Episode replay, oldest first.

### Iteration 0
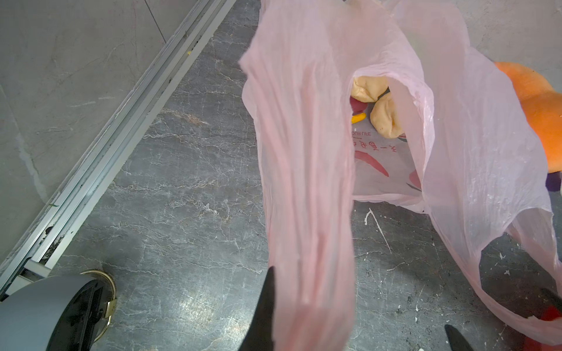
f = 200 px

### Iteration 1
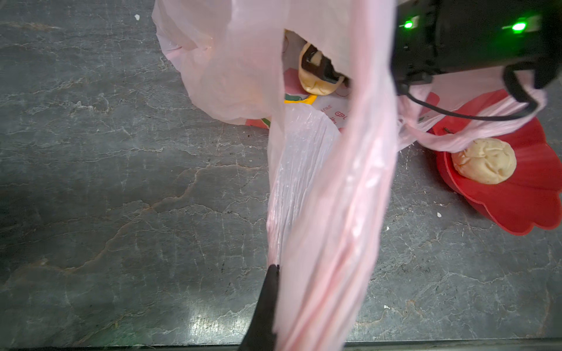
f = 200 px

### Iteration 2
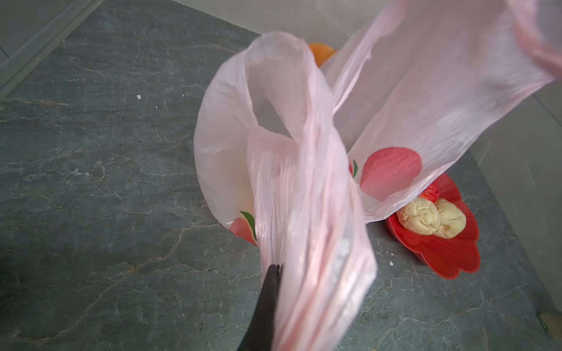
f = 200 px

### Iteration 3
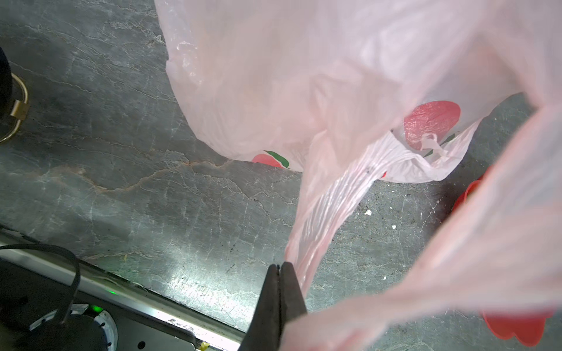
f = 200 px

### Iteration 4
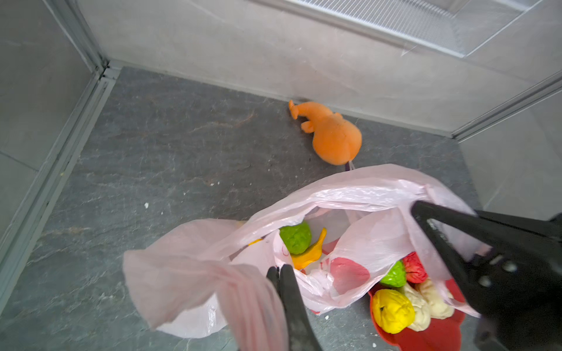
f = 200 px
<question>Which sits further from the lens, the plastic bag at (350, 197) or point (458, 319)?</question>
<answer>point (458, 319)</answer>
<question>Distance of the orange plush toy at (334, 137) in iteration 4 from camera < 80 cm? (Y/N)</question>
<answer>Y.</answer>
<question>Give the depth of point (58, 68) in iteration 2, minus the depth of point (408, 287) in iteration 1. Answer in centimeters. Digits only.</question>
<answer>6.3</answer>
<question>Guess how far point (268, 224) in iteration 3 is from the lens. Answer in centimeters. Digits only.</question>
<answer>24.7</answer>
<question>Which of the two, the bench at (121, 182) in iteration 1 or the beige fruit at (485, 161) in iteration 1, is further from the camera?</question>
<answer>beige fruit</answer>
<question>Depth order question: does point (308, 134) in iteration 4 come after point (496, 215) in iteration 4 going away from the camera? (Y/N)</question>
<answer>Y.</answer>
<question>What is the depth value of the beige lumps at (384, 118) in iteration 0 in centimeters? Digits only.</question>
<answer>30.3</answer>
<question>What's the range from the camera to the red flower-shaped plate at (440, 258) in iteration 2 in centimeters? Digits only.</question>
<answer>37.4</answer>
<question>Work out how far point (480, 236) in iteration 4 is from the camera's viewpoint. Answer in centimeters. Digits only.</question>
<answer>13.9</answer>
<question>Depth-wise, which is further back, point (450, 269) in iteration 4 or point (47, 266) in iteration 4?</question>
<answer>point (47, 266) in iteration 4</answer>
